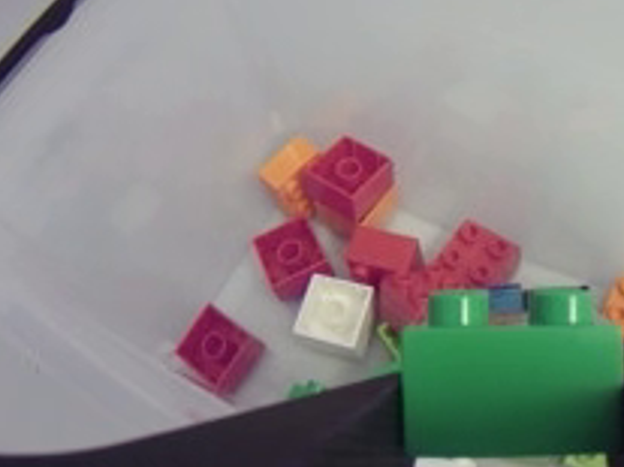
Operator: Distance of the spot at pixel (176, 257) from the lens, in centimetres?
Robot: roughly 34.3 centimetres
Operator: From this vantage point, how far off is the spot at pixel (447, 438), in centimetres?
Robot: roughly 9.9 centimetres
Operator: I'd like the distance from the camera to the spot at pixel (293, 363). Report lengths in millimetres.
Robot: roughly 342 millimetres
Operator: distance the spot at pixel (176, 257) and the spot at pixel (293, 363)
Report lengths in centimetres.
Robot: roughly 7.8 centimetres
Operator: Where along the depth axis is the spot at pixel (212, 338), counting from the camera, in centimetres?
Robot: roughly 33.7 centimetres
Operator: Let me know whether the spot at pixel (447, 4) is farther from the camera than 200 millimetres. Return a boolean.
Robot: true
